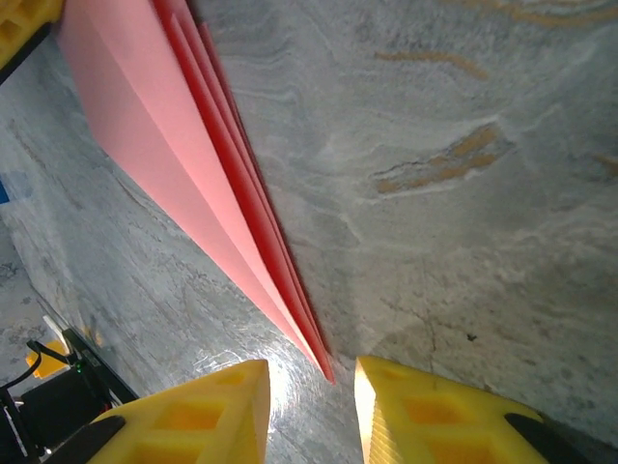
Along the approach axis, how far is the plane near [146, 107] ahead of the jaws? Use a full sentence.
Measured along the approach axis, the fingertips are short of the plane near [146, 107] by 5.7 cm.

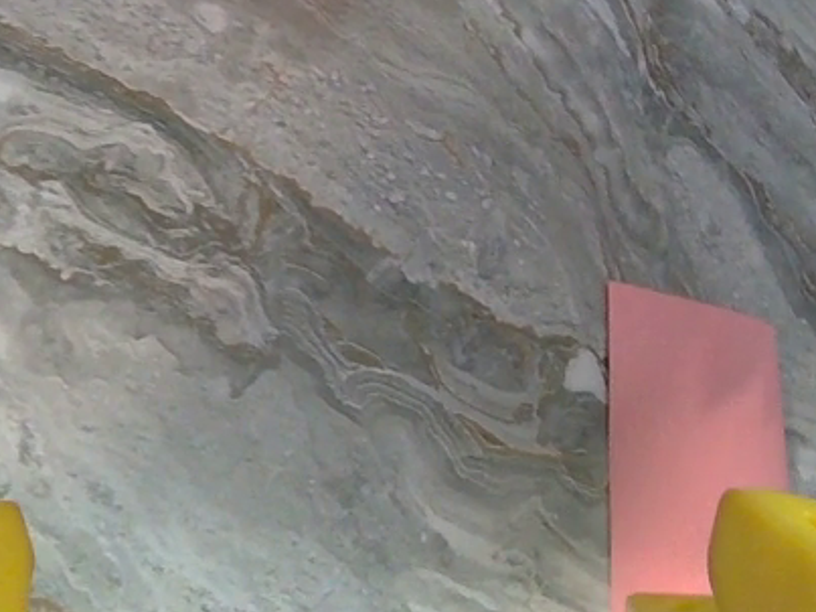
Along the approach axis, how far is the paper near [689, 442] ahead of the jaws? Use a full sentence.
Measured along the approach axis, the fingertips are short of the paper near [689, 442] by 17.5 cm.

